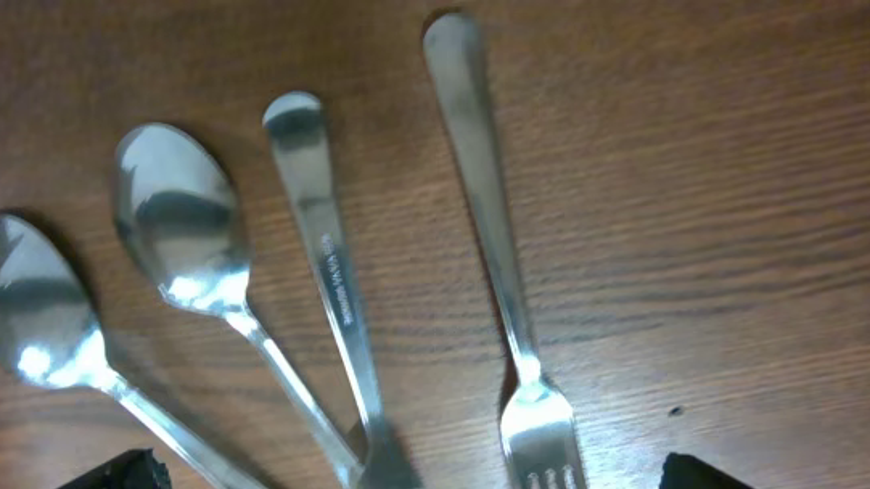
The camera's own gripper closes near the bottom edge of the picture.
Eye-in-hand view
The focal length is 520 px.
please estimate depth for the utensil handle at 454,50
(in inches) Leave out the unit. 6.7
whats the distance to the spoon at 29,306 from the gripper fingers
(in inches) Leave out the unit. 6.0
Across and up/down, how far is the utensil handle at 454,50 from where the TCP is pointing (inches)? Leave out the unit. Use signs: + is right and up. +0.6, +2.8
